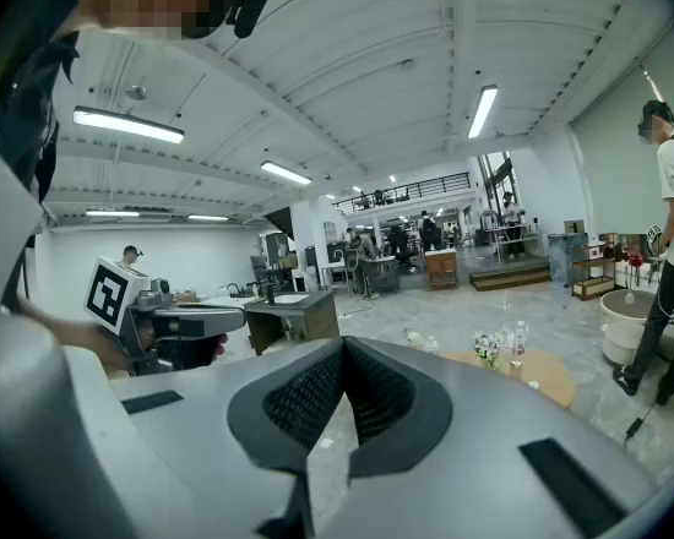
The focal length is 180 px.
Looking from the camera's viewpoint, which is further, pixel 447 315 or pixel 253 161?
pixel 253 161

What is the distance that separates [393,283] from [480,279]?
1750 millimetres

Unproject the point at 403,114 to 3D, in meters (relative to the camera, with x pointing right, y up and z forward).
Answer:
(0.916, 2.146, 1.963)

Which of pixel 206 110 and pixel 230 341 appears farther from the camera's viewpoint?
pixel 230 341

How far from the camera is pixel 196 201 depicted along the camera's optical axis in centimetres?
385.0

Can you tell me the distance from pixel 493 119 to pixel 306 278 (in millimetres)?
5081

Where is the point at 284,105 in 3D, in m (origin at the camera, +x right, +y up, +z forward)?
(-0.601, 1.764, 1.547)

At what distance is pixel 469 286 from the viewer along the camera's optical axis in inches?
124.70

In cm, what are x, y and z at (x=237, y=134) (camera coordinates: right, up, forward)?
(-137.9, 177.6, 195.2)

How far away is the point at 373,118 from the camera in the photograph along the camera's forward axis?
6.693 feet

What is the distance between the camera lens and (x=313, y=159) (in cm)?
310.2

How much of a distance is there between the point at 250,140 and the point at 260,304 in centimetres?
226.1

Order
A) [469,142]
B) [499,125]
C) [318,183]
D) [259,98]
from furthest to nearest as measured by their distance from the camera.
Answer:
[318,183], [469,142], [499,125], [259,98]

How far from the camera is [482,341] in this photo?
2.346ft

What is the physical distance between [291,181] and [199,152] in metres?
2.219

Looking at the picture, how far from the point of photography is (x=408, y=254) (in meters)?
4.310

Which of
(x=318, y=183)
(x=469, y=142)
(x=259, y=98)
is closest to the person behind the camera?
(x=259, y=98)

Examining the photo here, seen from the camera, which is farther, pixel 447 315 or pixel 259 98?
pixel 447 315

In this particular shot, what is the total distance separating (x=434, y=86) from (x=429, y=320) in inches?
117.23

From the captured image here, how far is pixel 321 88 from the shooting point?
144.9cm

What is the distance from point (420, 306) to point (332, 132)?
306.2cm

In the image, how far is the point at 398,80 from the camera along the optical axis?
4.413 ft

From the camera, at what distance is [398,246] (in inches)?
171.45
